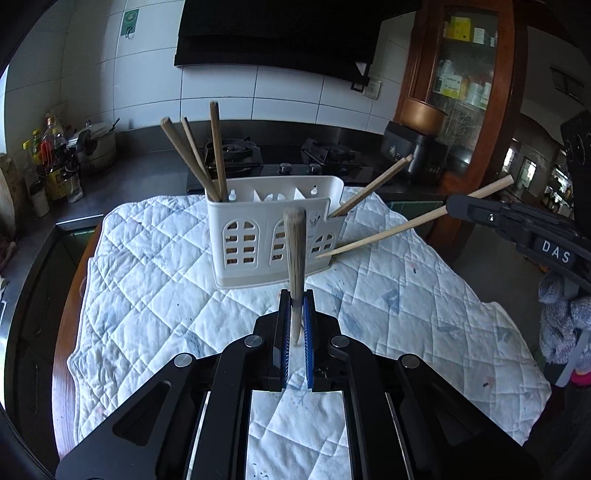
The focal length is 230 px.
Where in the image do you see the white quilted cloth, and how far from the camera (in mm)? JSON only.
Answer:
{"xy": [154, 280], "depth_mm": 297}

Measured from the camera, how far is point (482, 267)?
1223mm

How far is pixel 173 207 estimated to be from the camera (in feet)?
1.484

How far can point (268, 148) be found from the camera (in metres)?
0.932

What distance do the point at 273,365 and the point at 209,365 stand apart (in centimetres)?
2.4

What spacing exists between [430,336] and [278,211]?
294mm

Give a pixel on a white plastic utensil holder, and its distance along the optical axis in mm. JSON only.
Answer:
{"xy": [273, 229], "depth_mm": 274}

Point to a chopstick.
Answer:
(295, 250)

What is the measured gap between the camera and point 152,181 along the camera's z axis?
0.585m

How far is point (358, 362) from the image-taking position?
0.067m

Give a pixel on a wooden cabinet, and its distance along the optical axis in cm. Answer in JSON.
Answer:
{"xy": [465, 91], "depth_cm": 73.7}

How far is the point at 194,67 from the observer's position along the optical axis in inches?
26.28

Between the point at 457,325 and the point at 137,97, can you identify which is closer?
the point at 457,325

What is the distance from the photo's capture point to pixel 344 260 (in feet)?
1.327

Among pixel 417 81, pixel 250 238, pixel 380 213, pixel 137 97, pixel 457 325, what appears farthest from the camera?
pixel 417 81

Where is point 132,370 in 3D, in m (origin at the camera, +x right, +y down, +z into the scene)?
(-0.196, 0.157, 0.182)

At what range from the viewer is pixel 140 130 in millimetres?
714

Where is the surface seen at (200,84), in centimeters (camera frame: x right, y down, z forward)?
(-40.9, -64.9, 72.8)

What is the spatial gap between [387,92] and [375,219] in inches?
38.89

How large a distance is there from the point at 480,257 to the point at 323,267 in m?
1.557

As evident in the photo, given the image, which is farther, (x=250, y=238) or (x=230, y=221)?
(x=250, y=238)
